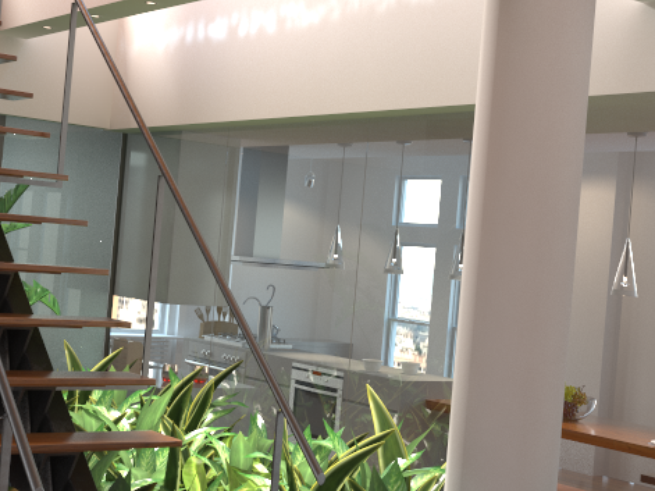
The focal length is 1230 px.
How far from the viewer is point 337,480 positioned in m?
4.30

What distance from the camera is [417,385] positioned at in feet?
17.0

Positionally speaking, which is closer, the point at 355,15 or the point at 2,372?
the point at 2,372

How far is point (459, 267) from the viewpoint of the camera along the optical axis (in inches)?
198

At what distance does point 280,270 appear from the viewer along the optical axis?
19.9ft

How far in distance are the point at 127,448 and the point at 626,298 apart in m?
7.09

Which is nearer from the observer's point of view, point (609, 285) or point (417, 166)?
point (417, 166)

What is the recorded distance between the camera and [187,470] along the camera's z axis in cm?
486

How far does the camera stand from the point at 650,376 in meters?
9.87

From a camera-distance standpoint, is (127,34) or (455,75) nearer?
(455,75)

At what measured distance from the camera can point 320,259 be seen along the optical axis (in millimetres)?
5797

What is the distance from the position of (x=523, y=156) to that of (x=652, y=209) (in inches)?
269

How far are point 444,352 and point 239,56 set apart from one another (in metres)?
2.03

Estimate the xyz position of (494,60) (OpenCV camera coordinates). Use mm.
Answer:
(481, -533, 3539)

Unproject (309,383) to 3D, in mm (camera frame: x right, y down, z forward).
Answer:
(-84, 646, 5795)

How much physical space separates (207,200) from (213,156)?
24 centimetres

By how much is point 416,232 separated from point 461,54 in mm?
809

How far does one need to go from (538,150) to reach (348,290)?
7.37ft

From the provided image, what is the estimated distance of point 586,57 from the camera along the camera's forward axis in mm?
3542

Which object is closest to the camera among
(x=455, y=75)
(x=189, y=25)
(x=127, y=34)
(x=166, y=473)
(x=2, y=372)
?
(x=2, y=372)

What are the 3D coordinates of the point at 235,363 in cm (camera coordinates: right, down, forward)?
(-44, 57, 598)

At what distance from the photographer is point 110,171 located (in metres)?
7.45

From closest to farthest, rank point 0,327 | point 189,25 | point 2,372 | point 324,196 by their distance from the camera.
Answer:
1. point 2,372
2. point 0,327
3. point 324,196
4. point 189,25
